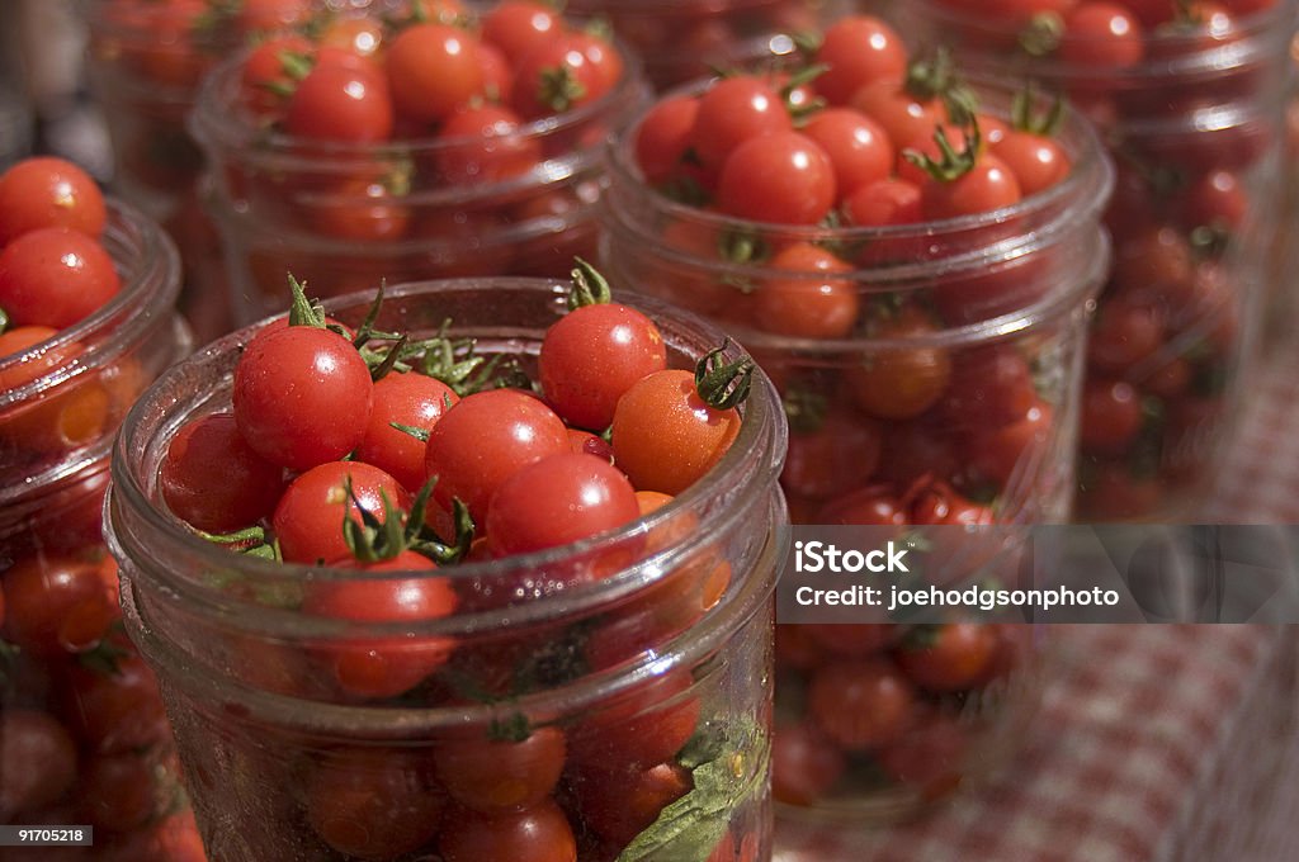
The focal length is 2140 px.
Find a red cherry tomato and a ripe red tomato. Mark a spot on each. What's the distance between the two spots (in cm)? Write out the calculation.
Red cherry tomato: pixel (383, 606), depth: about 26.3 cm
Ripe red tomato: pixel (557, 503), depth: about 26.9 cm
Gap in the image plane: about 2.5 cm
Depth gap = 26.9 - 26.3 = 0.6 cm
Distance = sqrt(gap in the image plane^2 + depth gap^2) = sqrt(2.5^2 + 0.6^2) = 2.6 cm
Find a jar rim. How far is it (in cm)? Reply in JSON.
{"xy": [256, 615], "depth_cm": 27.1}
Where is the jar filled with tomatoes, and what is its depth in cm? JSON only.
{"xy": [882, 360], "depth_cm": 35.7}
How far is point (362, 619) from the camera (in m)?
0.264
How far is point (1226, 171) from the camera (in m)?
0.448
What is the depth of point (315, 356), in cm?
28.8
